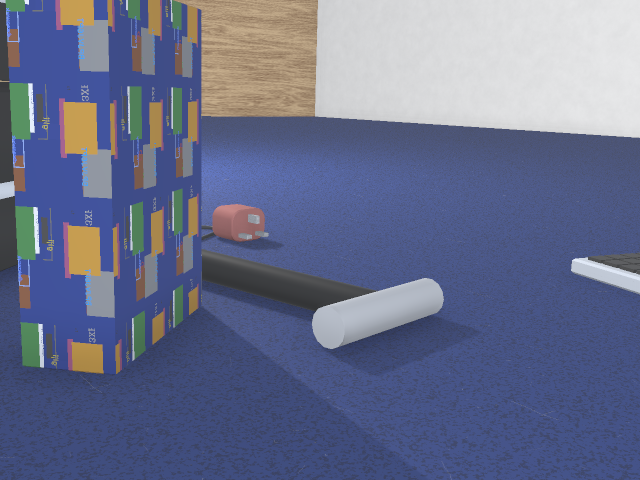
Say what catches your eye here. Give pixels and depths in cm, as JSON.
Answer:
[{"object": "hammer", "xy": [322, 292], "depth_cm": 53.6}, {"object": "plug", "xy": [238, 222], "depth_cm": 79.8}]

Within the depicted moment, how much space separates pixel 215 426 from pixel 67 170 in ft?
0.512

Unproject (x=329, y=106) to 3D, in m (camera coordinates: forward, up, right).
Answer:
(4.910, 0.851, 0.061)

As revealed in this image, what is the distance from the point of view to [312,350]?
473mm

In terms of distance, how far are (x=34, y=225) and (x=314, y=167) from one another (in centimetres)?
122.6

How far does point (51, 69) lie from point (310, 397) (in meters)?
0.216

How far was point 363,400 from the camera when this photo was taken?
39.8 centimetres

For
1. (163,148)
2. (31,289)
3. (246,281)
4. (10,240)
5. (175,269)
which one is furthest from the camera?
(10,240)

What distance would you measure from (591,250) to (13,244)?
568 mm

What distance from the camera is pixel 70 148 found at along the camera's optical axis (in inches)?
15.88

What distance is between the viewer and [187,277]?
528 mm

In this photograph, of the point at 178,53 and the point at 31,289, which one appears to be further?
the point at 178,53

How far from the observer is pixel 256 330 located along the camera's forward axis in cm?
51.0

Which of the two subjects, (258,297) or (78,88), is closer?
(78,88)

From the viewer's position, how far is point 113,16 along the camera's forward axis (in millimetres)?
393

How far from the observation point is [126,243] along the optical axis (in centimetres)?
42.6

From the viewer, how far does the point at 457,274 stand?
686 millimetres

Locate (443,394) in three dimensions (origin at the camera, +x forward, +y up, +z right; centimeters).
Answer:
(41.0, -8.2, 6.6)
